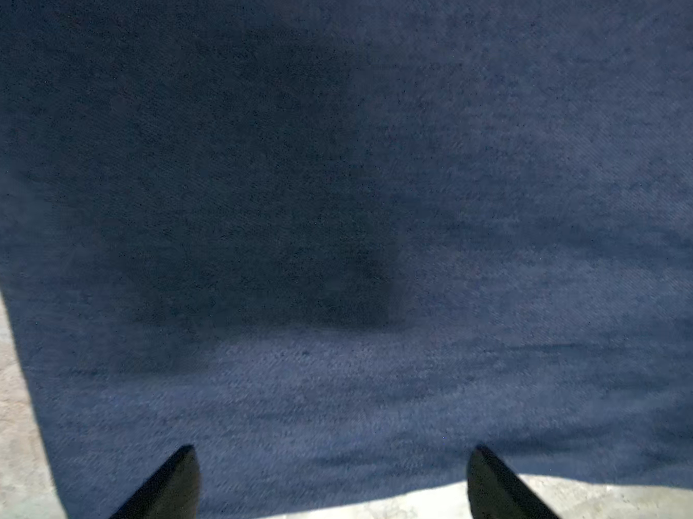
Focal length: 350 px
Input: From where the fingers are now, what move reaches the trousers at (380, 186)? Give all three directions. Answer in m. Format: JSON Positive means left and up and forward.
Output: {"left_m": -0.02, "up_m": 0.06, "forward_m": 0.05}
